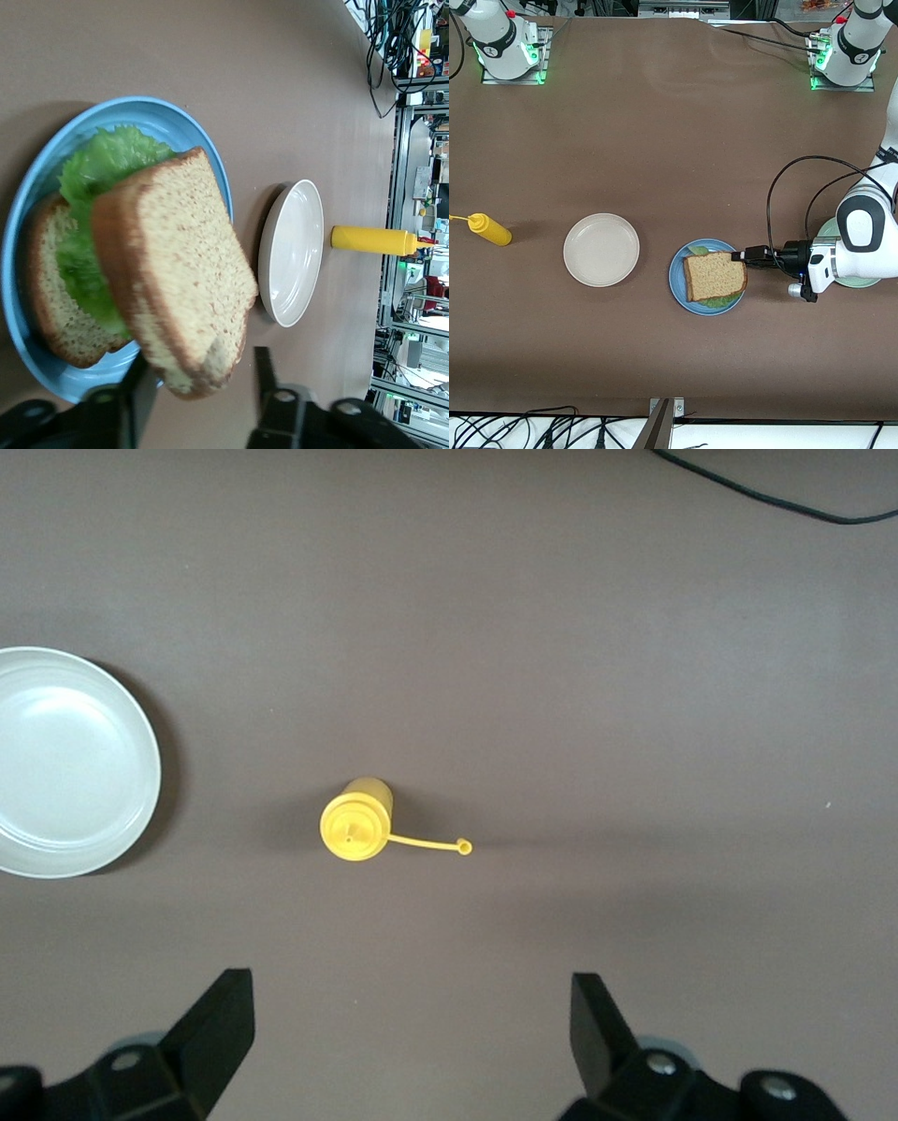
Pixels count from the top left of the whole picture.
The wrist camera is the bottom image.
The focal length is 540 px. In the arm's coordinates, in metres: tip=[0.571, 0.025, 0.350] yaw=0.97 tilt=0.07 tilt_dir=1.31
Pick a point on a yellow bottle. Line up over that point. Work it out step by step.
Yellow bottle: at (357, 826)
Where the gripper would land: (414, 816)
Error right in the image ≈ -0.038 m
Error up in the image ≈ 0.016 m
Image right, in the arm's axes = (cos(yaw), sin(yaw)) = (cos(0.97), sin(0.97)) = (0.565, 0.825)
Image up, in the arm's axes = (-sin(yaw), cos(yaw)) = (-0.825, 0.565)
Move = error right * image right + error up * image up = -0.038 * (0.565, 0.825) + 0.016 * (-0.825, 0.565) = (-0.035, -0.022) m
Goal = tip + move = (0.571, 0.025) + (-0.035, -0.022) = (0.536, 0.003) m
Distance to move = sqrt((-0.035)^2 + (-0.022)^2) = 0.041 m
Already lined up (within 0.02 m)? 0.041 >= 0.02, so no
